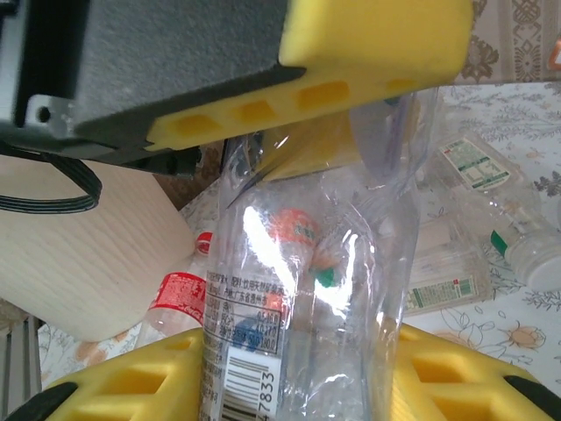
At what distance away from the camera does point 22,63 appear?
0.06 meters

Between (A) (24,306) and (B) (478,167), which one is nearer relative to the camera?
(B) (478,167)

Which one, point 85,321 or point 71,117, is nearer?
point 71,117

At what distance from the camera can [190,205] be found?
625mm

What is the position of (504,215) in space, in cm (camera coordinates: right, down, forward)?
(17.2, 0.4, 26.4)

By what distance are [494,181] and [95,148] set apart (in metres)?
0.29

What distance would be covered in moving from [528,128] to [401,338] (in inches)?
16.55

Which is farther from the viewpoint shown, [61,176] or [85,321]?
[85,321]

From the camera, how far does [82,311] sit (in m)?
0.40

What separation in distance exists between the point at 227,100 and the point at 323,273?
37 mm

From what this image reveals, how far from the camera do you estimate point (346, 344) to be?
0.218 ft

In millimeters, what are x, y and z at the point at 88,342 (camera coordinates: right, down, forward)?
(-258, 176, 451)

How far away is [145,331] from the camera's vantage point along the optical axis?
0.42 m

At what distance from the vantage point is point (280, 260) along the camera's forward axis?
2.72 inches

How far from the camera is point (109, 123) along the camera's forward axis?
0.06 meters

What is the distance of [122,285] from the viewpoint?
405 millimetres

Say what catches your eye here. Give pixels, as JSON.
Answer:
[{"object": "crumpled clear bottle", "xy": [308, 263]}]
